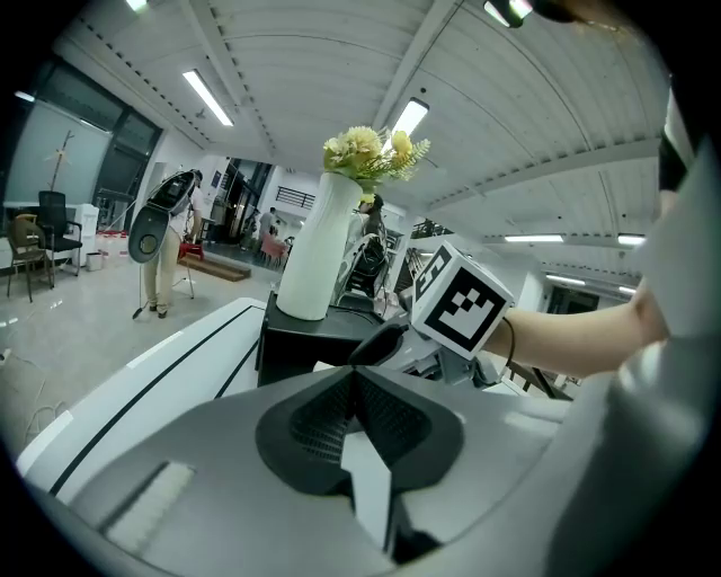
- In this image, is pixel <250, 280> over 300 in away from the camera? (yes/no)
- no
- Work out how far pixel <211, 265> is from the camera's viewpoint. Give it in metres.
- around 2.614 m
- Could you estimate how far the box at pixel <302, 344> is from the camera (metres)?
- around 0.225 m
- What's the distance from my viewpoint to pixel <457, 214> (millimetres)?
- around 3553 mm
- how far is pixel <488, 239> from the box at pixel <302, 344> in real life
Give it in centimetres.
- around 555.8 cm
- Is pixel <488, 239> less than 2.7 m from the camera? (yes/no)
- no
